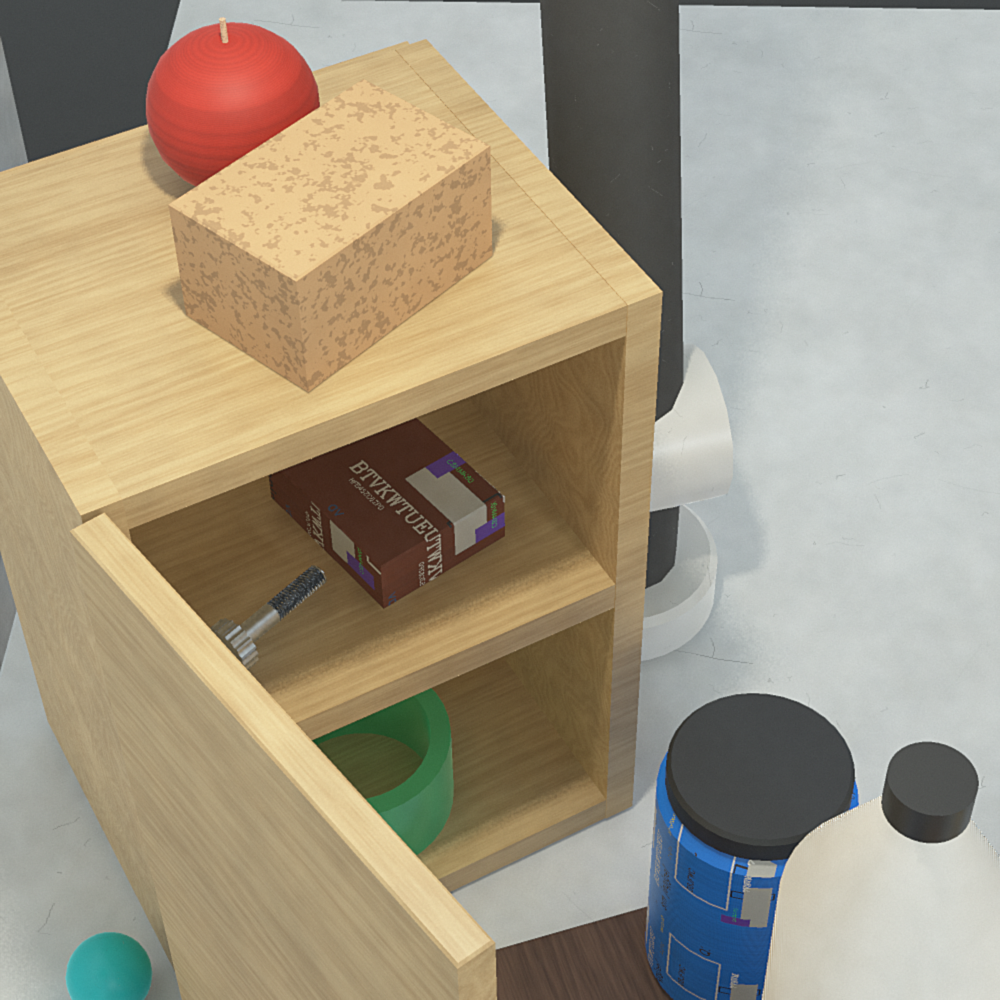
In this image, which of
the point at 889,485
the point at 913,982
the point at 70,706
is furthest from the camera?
the point at 889,485

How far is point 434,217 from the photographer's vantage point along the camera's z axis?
2.552 feet

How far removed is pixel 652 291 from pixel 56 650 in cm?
32.9

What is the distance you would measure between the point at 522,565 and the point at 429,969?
0.324 metres

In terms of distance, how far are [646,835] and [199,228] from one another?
435mm

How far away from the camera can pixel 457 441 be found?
983 mm

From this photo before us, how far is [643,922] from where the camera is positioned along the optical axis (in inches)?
39.68

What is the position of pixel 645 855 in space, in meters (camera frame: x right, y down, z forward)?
(0.073, 0.177, 1.038)

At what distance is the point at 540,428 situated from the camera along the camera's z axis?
0.932m

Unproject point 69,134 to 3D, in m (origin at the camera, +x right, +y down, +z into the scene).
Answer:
(-0.563, -0.478, 2.720)

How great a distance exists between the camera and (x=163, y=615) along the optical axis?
69.7cm

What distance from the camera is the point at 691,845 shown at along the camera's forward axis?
88.2 cm

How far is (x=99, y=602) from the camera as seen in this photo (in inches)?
29.05

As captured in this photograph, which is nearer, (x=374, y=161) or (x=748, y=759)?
(x=374, y=161)

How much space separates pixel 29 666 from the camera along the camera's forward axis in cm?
112.6

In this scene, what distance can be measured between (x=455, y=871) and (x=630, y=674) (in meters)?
0.134

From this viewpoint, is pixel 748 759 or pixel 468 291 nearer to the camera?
pixel 468 291
